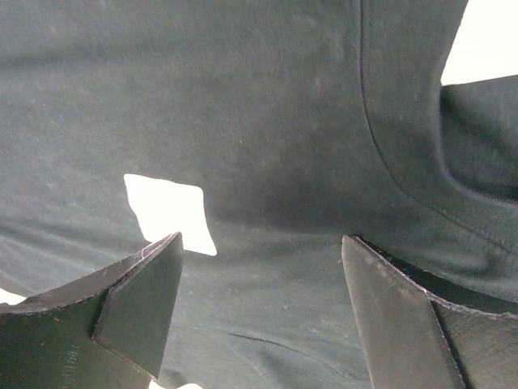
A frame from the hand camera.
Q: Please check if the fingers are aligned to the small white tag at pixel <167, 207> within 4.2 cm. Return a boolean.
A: false
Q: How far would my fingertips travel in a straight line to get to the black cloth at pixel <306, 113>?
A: approximately 6.0 cm
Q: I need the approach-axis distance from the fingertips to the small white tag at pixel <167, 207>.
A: approximately 2.9 cm
